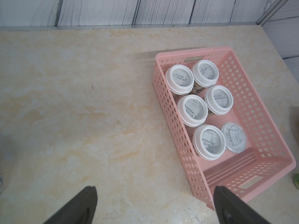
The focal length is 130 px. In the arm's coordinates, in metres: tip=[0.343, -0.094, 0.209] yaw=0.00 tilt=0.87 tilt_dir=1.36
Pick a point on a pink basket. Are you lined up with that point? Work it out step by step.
Pink basket: at (249, 108)
Going straight down, the gripper lands at: (128, 176)
Offset right in the picture ≈ 0.319 m
Offset up in the picture ≈ 0.160 m
Picture right, in the arm's axes = (cos(yaw), sin(yaw)) = (cos(0.00), sin(0.00)) = (1.000, 0.000)
Picture up, in the arm's axes = (-sin(yaw), cos(yaw)) = (0.000, 1.000)
Move = offset right · picture right + offset up · picture up = 0.319 · (1.000, 0.000) + 0.160 · (0.000, 1.000) = (0.319, 0.160) m
Goal = tip + move = (0.343, -0.094) + (0.319, 0.160) = (0.662, 0.066) m
Length of the move = √(0.319² + 0.160²) = 0.357 m
Lined up (within 0.02 m)? 0.357 ≥ 0.02, so no
